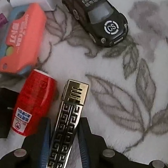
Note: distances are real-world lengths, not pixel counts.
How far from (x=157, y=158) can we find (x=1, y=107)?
0.424 feet

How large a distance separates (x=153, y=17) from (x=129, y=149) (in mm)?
115

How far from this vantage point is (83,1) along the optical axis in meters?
0.119

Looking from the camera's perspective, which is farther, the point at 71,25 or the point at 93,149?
the point at 71,25

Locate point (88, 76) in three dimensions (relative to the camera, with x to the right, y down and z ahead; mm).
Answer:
(4, -6, 134)

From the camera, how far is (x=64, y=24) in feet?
0.483

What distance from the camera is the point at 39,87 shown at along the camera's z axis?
4.73 inches

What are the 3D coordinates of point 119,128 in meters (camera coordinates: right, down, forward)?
(0.028, 0.034, 0.121)

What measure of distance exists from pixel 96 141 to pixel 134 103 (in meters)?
0.048

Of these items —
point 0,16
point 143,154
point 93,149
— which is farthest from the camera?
point 0,16

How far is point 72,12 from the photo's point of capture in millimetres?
139

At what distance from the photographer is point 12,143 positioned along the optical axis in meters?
0.133

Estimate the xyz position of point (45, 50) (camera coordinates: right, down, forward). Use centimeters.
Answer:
(-3.5, -3.1, 14.5)

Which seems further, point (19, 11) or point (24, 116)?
point (19, 11)

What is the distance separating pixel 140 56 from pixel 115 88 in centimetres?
3.4

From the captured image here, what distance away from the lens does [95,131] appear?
0.124m

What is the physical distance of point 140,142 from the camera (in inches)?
4.58

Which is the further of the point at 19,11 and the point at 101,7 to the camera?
the point at 19,11

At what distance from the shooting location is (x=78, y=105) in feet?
0.377

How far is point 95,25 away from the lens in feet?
0.404

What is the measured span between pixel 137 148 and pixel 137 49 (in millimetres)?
80

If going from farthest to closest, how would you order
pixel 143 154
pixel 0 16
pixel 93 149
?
pixel 0 16, pixel 143 154, pixel 93 149

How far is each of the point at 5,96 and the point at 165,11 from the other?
0.162 m
